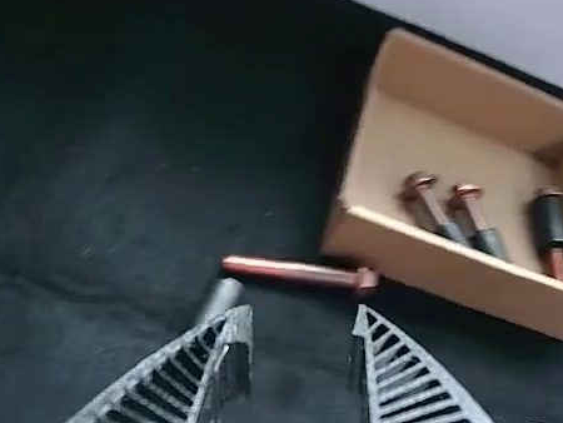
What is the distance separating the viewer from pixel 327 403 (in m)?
0.24

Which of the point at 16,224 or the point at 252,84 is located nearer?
the point at 16,224

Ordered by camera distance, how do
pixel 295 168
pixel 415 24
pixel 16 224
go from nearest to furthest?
pixel 16 224
pixel 295 168
pixel 415 24

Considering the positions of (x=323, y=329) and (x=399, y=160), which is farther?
(x=399, y=160)

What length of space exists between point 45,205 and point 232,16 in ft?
0.61

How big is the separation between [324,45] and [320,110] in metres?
0.06

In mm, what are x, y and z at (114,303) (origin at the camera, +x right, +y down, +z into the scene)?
(-71, 39, 242)

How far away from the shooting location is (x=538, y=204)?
33.5cm

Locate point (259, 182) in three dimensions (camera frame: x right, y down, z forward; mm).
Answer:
(-12, -16, 302)

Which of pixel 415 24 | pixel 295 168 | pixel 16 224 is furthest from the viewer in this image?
pixel 415 24

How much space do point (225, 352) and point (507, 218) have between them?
0.26m

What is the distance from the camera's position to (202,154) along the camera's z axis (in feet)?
1.00

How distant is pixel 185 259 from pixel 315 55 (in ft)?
0.60

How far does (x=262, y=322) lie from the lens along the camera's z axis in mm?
253

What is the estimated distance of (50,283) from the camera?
0.789 ft

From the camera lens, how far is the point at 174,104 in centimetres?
32.1

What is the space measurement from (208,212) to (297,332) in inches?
2.96

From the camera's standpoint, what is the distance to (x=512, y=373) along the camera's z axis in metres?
0.27

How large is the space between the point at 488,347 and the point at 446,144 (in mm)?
134

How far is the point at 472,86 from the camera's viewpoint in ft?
1.17

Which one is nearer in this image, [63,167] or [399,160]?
[63,167]

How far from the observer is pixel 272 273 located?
0.26 m

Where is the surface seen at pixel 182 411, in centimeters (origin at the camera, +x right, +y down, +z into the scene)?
(-1.7, 3.4, 9.6)
